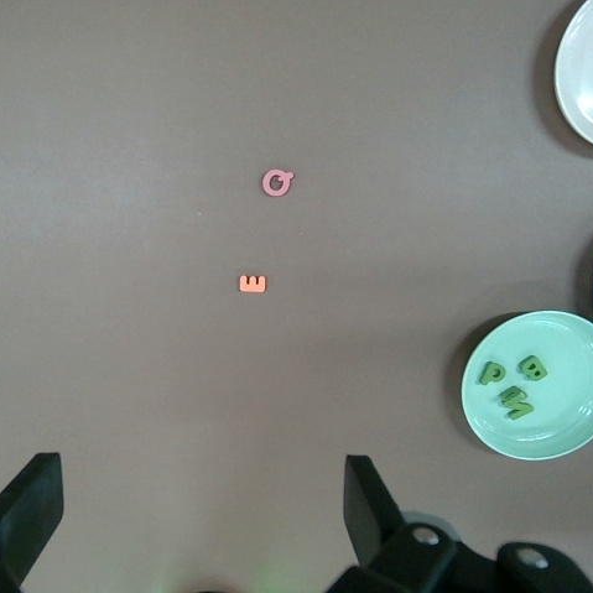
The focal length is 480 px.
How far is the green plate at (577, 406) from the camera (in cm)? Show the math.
True size ≈ 19.8 cm
Opposite edges: (541, 311), (541, 459)
Apparent size = 459 − 311 = 148 px
Depth = focal length × true size / apparent size = 480 × 19.8 / 148 = 64.2 cm
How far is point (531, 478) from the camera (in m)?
0.651
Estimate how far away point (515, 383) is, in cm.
62.4
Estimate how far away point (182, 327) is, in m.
0.633
